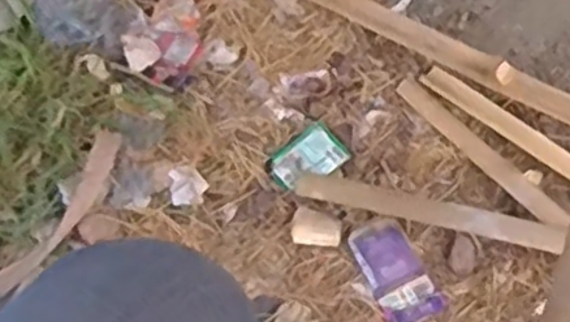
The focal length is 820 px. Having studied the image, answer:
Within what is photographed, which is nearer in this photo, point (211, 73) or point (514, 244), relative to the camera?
point (514, 244)

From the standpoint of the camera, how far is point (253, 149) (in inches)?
39.60

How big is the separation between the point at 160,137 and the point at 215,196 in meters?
0.10

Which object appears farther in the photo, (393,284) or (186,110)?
(186,110)

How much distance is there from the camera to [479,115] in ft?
3.33

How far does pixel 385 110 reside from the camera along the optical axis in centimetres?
102.9

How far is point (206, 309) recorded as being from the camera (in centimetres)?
46.6

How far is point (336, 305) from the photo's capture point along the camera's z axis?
0.91m

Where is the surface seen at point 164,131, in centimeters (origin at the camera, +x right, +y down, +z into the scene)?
(-14.3, -3.5, 101.2)

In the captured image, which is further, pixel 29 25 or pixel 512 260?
pixel 29 25

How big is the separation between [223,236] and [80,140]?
19.7 centimetres

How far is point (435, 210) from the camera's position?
909 mm

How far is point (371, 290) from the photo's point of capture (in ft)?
2.98

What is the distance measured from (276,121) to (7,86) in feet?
1.02

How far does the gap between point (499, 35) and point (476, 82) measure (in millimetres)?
110

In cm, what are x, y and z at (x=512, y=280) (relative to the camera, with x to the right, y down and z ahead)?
(25.9, 13.6, 91.4)

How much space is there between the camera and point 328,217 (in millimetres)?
956

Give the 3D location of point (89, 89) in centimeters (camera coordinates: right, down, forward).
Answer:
(-22.8, -8.3, 100.6)

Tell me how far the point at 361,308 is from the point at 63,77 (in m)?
0.44

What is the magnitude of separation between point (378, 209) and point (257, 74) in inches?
9.38

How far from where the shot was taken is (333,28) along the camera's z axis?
1077 mm
